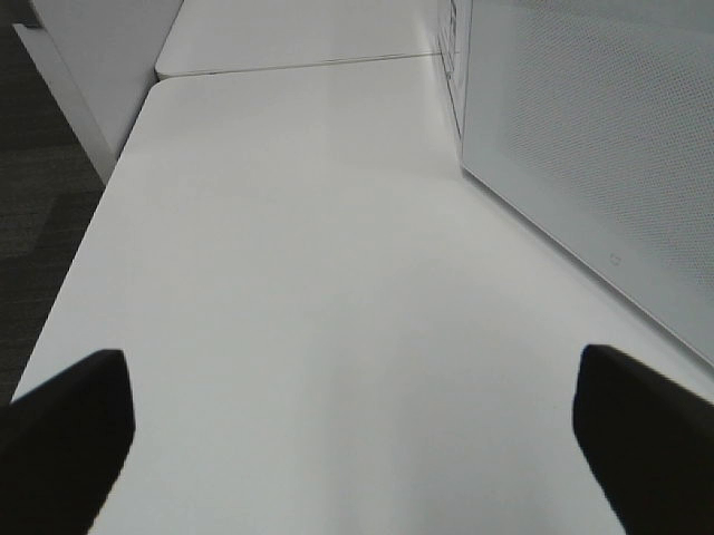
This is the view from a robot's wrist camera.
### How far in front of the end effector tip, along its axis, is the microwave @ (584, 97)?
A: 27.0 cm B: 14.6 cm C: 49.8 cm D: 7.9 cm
A: 27.0 cm

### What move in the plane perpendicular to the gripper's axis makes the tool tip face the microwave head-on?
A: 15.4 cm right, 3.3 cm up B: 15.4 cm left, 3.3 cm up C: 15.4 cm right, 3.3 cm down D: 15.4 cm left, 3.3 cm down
A: 15.4 cm right, 3.3 cm up

